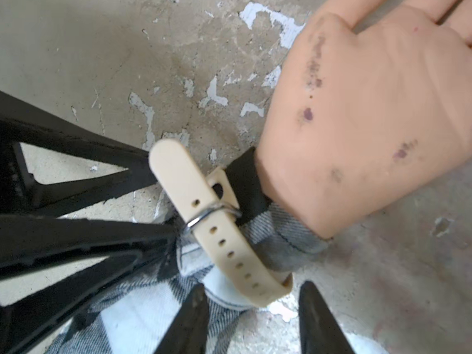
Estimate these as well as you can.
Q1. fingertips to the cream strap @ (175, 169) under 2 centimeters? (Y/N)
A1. N

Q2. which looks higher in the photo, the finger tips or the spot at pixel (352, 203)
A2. the spot at pixel (352, 203)

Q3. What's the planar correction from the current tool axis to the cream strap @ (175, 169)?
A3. left: 2.7 centimeters, then up: 3.4 centimeters

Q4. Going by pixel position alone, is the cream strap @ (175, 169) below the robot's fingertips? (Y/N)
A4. N

